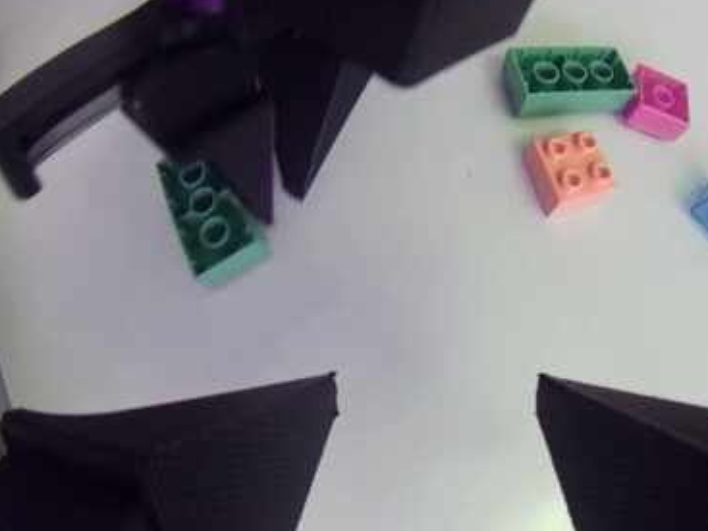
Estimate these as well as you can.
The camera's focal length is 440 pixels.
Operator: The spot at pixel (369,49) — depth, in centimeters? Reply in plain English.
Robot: Measured from the camera, the spot at pixel (369,49) is 7 centimeters away.
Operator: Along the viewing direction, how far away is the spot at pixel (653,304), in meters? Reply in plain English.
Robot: Along the camera's viewing axis, the spot at pixel (653,304) is 0.17 meters out.
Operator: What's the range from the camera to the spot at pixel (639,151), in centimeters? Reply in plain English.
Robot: The spot at pixel (639,151) lies at roughly 19 centimeters from the camera.
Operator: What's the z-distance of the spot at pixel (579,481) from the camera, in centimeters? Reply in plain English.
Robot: Looking through the camera, the spot at pixel (579,481) is about 8 centimeters away.
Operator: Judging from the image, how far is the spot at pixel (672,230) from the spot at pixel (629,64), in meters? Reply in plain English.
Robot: The Euclidean distance from the spot at pixel (672,230) to the spot at pixel (629,64) measures 0.11 meters.
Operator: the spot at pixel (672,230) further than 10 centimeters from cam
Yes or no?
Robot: yes
